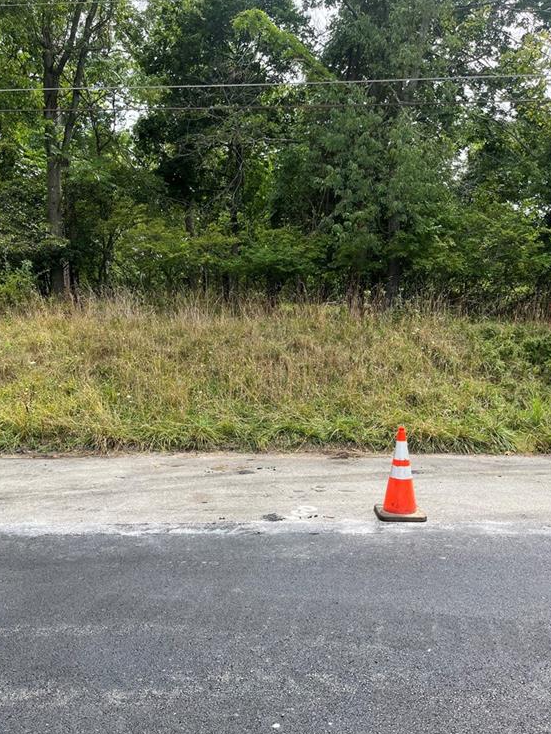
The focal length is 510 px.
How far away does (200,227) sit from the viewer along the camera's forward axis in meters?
15.5

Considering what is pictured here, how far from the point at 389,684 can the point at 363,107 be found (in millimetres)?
12050

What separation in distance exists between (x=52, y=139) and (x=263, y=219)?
6789 millimetres

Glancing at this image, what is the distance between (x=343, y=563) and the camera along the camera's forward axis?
124 inches

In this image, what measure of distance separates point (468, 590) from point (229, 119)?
1417 cm

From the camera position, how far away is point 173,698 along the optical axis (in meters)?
2.07

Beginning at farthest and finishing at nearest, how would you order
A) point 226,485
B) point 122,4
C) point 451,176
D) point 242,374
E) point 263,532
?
point 122,4 > point 451,176 > point 242,374 > point 226,485 > point 263,532

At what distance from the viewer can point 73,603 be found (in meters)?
2.75

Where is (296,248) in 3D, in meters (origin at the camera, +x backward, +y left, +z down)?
(-13.01, -0.54, -3.04)

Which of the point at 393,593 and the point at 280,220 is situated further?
the point at 280,220

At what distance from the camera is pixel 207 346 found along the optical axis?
8797 millimetres

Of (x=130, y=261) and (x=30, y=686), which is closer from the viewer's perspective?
(x=30, y=686)

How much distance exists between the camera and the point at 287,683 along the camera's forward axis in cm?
215

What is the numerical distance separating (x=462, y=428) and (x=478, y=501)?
2208mm

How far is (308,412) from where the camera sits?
6.84 metres

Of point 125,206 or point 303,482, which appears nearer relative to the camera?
point 303,482

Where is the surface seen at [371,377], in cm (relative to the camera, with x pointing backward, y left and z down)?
(-780, -147, 16)

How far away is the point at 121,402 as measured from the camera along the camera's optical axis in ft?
23.2

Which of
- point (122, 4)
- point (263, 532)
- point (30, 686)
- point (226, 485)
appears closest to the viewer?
point (30, 686)

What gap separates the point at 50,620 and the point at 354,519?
2159 mm

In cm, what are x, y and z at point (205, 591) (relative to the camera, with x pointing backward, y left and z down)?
(-286, 39, 126)

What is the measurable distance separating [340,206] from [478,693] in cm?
1087

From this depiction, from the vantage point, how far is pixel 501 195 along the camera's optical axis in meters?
13.5
